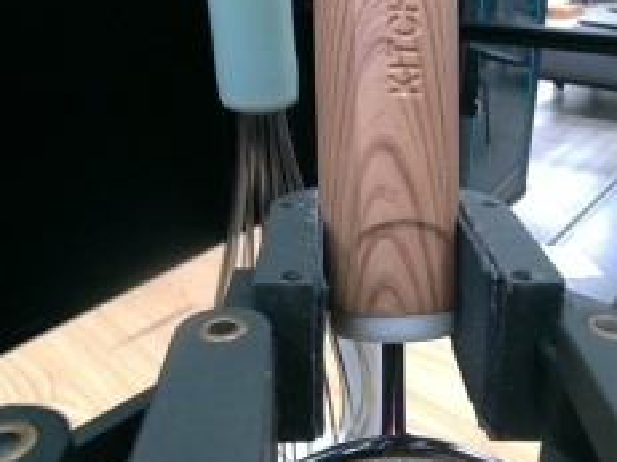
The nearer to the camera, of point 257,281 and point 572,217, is point 257,281.
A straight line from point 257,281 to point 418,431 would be 0.387 m long.
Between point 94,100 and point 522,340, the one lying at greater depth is point 94,100.
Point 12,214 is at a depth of 1.154 m.
